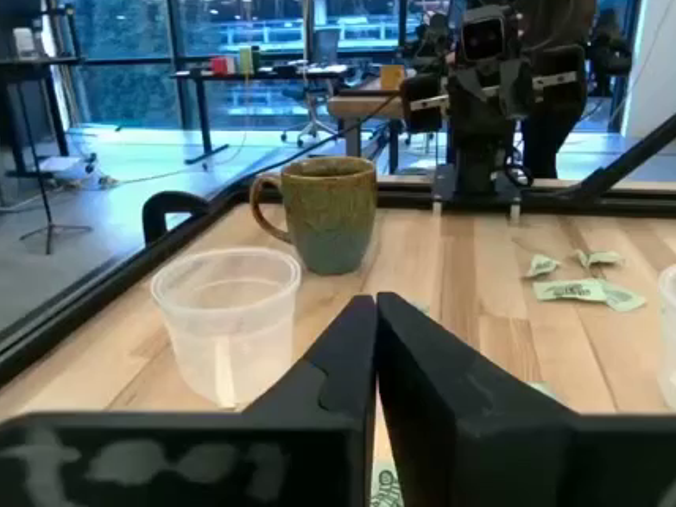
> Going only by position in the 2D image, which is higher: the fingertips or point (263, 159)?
point (263, 159)
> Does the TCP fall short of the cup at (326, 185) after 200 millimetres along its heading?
yes
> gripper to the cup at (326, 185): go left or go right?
left
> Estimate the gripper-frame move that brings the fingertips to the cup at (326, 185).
left: 18 millimetres / down: 84 millimetres / forward: 418 millimetres
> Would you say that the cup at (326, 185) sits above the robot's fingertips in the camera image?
yes
